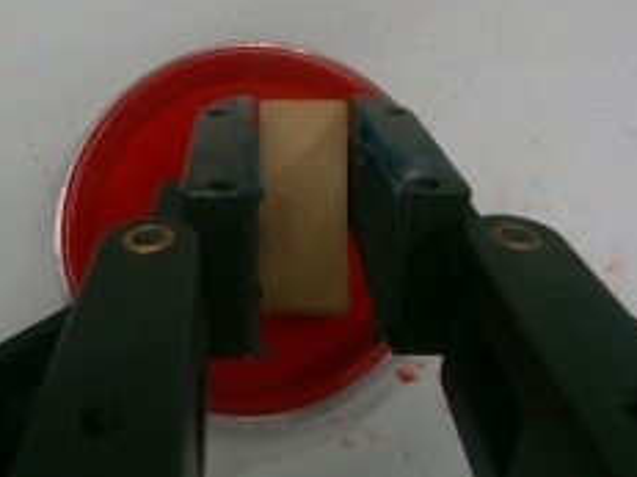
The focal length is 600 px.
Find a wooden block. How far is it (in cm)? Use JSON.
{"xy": [301, 125], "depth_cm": 10.3}
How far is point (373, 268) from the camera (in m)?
0.093
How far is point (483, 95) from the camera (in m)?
0.142
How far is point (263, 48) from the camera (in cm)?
13.2
